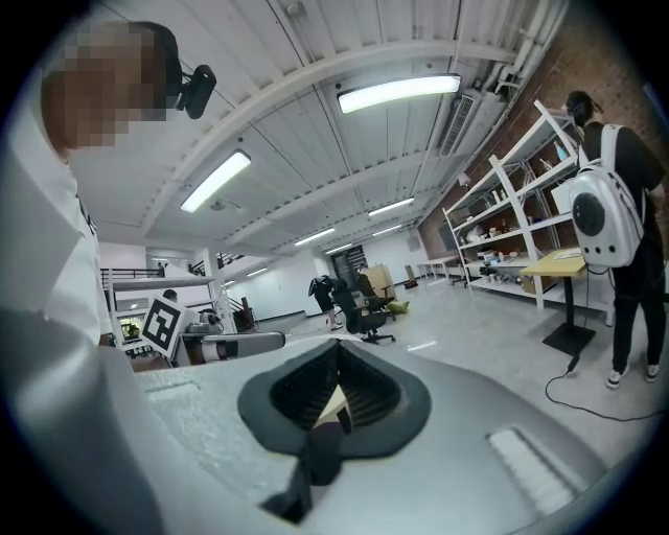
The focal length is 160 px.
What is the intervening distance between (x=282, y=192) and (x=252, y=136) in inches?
48.32

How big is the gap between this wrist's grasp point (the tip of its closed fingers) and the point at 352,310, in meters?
2.11

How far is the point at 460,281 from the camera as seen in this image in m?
3.81

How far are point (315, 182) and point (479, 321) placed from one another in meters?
3.28

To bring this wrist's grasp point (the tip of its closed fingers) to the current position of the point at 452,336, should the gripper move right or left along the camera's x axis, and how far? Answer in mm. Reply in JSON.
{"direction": "right", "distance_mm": 1406}

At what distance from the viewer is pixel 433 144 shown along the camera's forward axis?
208.2 centimetres

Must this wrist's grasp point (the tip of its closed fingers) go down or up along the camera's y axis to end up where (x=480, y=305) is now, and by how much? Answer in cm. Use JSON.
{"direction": "down", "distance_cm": 61.4}

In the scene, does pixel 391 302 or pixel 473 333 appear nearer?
pixel 473 333

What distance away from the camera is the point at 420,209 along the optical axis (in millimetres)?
4615

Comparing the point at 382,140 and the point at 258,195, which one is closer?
the point at 382,140

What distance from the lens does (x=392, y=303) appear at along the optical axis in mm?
3381

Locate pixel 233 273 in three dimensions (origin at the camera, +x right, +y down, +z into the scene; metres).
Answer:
(-3.310, 0.261, 4.382)

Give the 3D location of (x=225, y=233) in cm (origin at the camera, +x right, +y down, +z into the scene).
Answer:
(-257.5, -70.5, 306.5)

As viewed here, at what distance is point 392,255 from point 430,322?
9.485 feet

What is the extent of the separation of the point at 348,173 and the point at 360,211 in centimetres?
183.0

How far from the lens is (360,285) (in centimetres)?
317.6

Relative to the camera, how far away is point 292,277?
464.3 cm

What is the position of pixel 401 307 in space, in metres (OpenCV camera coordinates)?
(1.336, 0.926, 3.223)

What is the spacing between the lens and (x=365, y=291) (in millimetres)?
3088

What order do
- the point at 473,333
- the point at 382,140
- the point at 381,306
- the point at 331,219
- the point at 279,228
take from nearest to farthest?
the point at 473,333
the point at 382,140
the point at 381,306
the point at 279,228
the point at 331,219

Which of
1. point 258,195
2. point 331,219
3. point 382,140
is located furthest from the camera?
point 331,219

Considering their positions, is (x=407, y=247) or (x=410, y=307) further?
(x=407, y=247)

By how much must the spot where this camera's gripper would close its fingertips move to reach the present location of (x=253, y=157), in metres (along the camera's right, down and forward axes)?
(-1.054, -1.375, 1.472)

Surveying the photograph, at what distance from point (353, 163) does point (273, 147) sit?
4.228 feet

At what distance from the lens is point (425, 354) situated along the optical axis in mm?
1523

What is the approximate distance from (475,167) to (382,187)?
6.563 feet

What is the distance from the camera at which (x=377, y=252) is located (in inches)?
193.97
